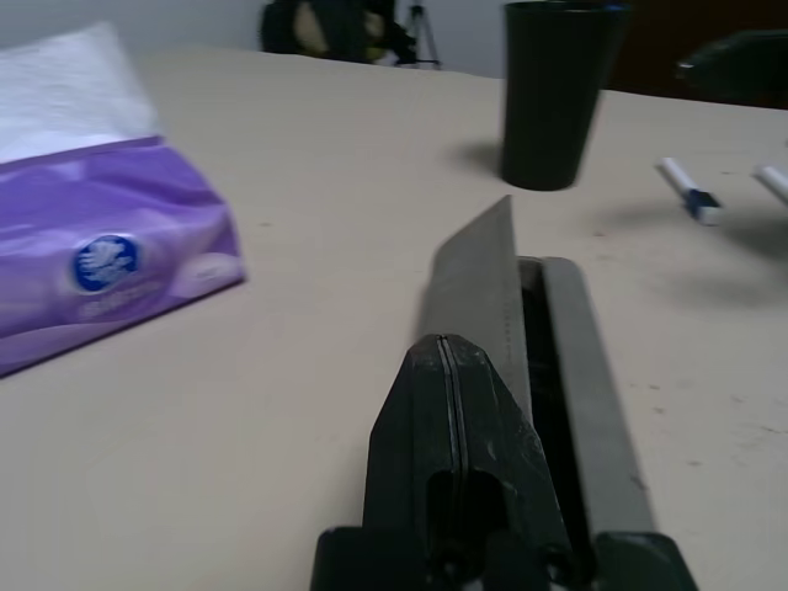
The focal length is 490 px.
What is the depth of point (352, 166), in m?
0.403
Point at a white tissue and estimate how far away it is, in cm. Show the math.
Location: (72, 92)
Endpoints: (60, 36), (80, 146)
Size in the image = √((80 - 60)² + (146 - 36)²) = 112 px
Real size ≈ 4.8 cm
Distance from the camera = focal length × real size / size in the image = 490 × 4.8 / 112 = 21.0 cm
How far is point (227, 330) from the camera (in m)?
0.227
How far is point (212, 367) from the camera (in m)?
0.205
